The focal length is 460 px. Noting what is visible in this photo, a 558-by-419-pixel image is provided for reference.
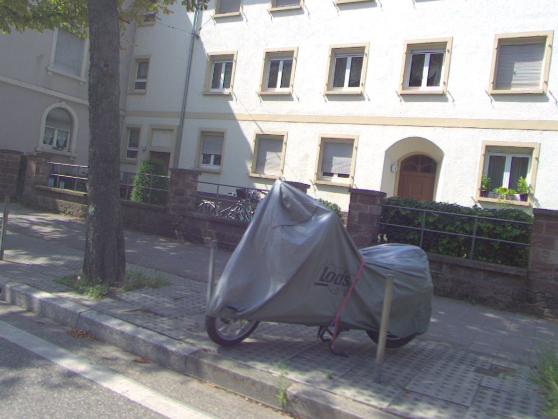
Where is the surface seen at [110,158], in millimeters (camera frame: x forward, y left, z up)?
(5911, 2129, 621)

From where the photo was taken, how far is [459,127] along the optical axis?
13.5 metres

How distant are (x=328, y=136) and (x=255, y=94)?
11.5 feet

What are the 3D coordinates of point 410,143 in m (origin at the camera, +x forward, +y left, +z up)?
(14.50, -4.14, 1.99)

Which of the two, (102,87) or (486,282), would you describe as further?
(486,282)

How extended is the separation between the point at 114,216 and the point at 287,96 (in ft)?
38.5

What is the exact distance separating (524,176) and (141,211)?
10501 millimetres

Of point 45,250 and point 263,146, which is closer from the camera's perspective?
point 45,250

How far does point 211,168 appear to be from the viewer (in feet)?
60.9

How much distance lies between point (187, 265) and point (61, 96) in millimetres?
13628

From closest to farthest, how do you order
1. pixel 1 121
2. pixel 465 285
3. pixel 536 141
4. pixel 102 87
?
pixel 102 87 → pixel 465 285 → pixel 536 141 → pixel 1 121

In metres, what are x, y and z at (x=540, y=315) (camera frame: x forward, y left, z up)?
(7.04, -3.97, -1.54)

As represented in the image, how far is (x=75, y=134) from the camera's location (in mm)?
19067

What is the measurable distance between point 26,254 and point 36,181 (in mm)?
7758

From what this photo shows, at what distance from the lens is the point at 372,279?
14.2ft

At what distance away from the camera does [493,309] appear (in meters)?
7.14

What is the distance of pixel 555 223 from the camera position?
23.1 ft

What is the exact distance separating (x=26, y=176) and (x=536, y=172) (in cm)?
1571

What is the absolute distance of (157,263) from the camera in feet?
25.3

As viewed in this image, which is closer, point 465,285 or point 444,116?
point 465,285

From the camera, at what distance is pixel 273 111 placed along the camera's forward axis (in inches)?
667

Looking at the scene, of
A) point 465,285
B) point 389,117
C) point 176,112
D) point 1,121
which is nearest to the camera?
point 465,285

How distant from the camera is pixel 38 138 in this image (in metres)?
17.8
